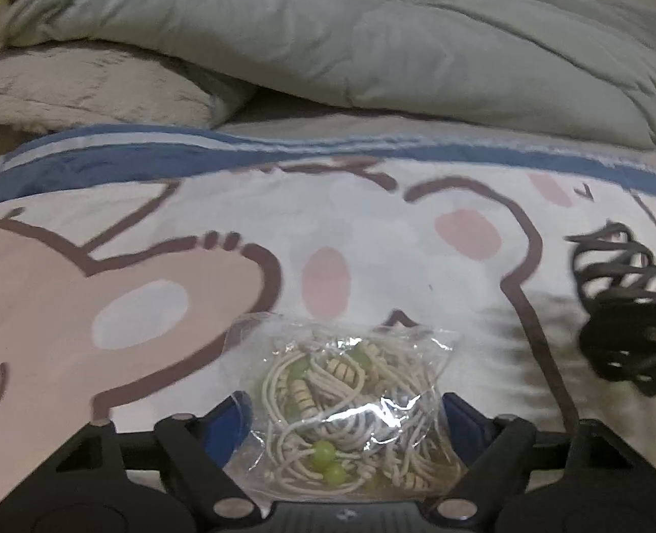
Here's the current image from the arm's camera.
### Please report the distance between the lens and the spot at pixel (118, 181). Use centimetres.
27.7

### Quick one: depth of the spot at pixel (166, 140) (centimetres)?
30.2

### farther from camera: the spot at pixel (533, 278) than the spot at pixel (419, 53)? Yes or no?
no

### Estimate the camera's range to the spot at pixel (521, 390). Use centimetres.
17.0

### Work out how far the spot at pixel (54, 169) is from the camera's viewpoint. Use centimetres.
26.7

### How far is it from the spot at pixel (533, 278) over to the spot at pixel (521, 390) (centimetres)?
8.1

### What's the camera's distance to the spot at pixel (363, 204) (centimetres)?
25.5

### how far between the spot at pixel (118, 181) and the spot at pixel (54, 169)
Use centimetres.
7.3

